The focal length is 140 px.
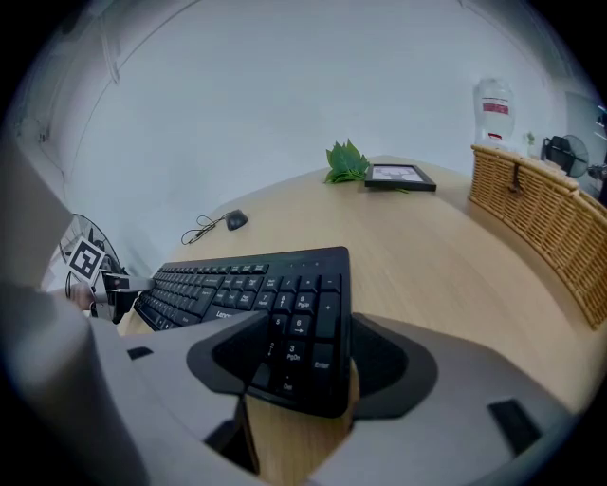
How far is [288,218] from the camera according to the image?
30.2 cm

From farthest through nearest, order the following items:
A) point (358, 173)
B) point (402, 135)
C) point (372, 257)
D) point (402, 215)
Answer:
point (402, 135) > point (358, 173) > point (402, 215) > point (372, 257)

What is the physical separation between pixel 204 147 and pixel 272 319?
0.875 meters

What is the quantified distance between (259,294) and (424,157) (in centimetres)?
104.9

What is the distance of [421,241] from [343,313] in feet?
0.424

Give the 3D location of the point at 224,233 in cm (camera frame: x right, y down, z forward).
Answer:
(-21.6, -2.4, 35.5)

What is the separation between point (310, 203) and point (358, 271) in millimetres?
232

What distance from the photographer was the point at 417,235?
15.3cm

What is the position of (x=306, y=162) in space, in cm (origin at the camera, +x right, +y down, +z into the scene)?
(1.0, -39.9, 66.2)

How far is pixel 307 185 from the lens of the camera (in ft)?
1.572

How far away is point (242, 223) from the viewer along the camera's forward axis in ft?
1.164

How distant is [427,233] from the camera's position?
150 millimetres

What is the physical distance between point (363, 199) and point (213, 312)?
302 millimetres

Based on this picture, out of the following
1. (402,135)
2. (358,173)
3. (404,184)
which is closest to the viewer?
(404,184)

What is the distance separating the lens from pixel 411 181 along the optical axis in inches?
9.54

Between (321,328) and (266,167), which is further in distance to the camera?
(266,167)

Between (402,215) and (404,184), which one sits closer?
(402,215)

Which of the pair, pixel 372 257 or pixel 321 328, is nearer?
pixel 321 328

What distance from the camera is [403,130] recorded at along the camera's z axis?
550mm

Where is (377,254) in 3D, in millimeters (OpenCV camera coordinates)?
(83, 14, 152)

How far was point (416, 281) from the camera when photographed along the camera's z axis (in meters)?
0.111

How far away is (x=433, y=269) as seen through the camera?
112 millimetres

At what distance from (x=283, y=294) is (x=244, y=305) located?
0.039 metres
